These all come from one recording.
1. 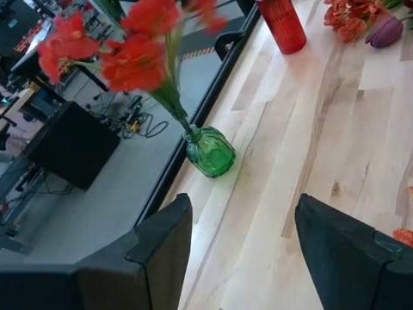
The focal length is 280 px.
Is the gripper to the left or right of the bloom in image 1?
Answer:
left
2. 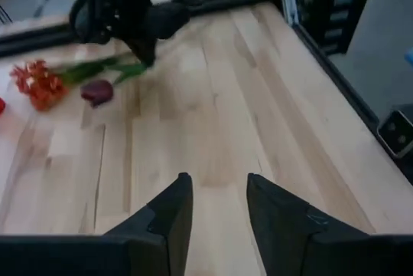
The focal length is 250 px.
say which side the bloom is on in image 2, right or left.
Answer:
left
